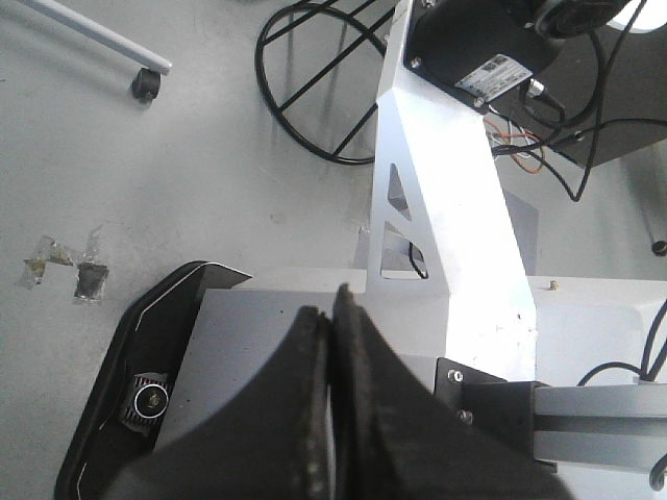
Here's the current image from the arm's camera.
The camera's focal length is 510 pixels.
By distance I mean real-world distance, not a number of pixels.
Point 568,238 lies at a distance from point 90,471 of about 166 centimeters.
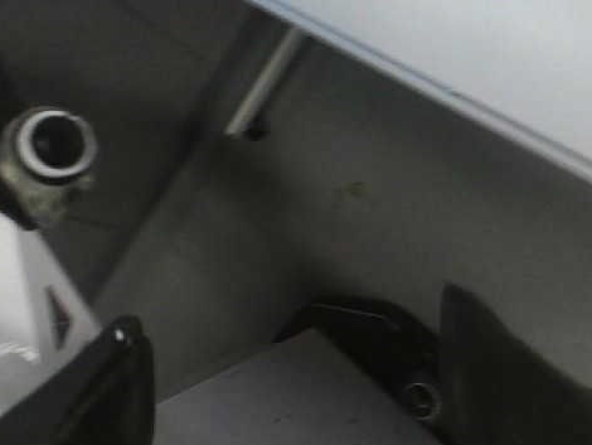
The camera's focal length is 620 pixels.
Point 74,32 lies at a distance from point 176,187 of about 40 centimeters.
